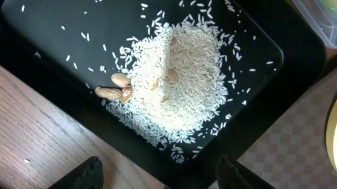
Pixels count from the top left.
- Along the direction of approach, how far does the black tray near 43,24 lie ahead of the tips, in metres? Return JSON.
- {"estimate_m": 0.127}
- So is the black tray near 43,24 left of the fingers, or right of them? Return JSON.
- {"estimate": "left"}
